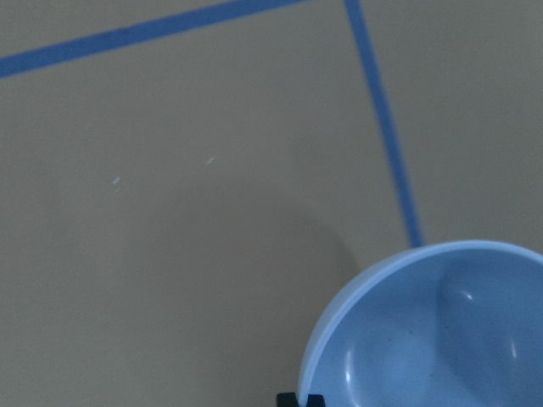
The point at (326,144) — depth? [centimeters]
23.1
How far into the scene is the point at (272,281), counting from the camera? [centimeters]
22.8
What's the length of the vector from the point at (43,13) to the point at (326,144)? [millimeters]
163
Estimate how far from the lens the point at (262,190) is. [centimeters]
22.4
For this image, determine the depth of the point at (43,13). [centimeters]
19.9
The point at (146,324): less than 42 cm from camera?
yes
